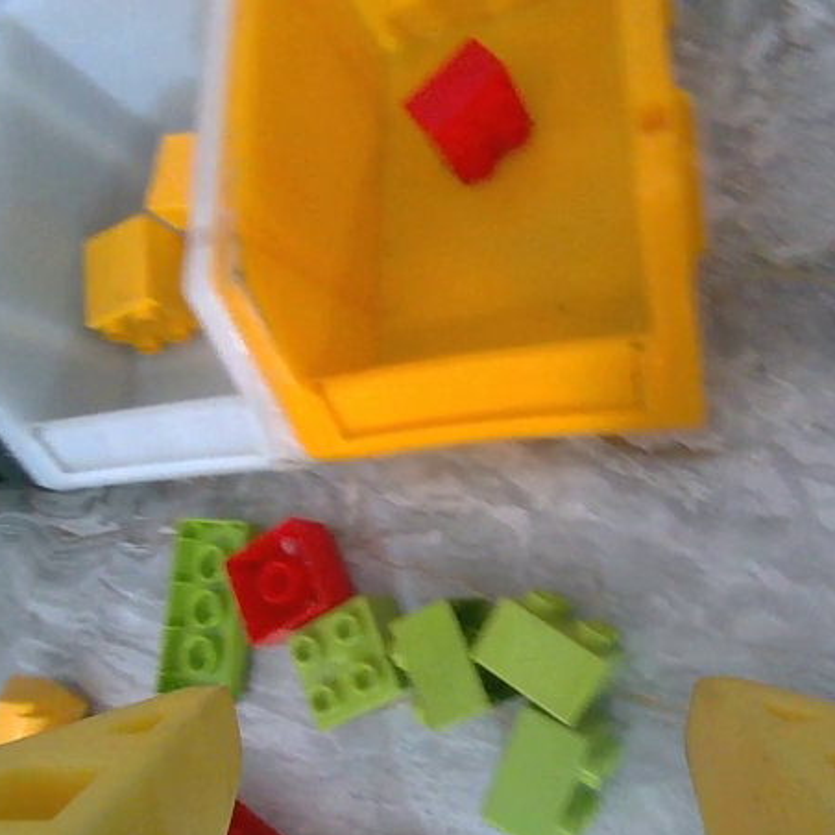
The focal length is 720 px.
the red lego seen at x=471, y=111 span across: 3.1cm.
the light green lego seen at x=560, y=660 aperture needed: 3.4cm.
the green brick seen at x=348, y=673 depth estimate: 22.1cm.
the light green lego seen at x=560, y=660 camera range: 18.5cm.
